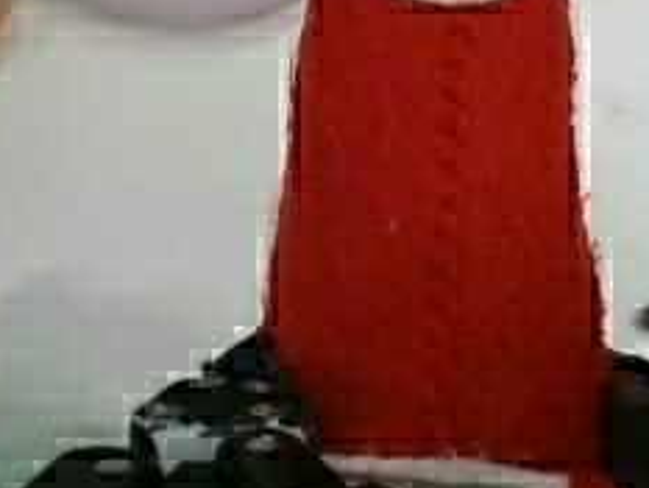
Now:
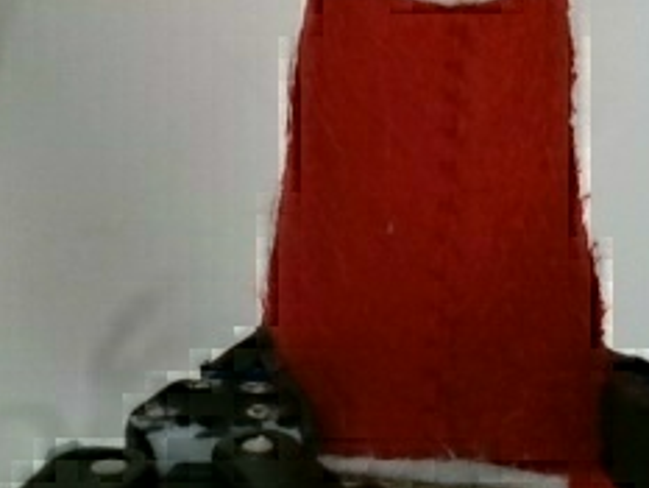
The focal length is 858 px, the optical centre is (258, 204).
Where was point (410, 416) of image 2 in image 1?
moved
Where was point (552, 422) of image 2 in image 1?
moved
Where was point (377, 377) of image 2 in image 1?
moved
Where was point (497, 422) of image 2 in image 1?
moved
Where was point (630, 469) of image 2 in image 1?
on the gripper
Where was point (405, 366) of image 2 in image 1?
moved
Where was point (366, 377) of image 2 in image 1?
moved
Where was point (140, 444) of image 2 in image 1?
on the gripper
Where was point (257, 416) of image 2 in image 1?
on the gripper
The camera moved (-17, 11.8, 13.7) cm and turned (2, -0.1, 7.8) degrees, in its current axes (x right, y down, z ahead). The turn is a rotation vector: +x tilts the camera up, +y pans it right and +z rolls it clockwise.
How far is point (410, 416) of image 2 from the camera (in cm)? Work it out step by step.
In image 1: it moved, so can't triangulate
Estimated depth ≈ 13.6 cm
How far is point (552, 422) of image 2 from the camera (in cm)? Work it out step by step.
In image 1: it moved, so can't triangulate
Estimated depth ≈ 13.7 cm
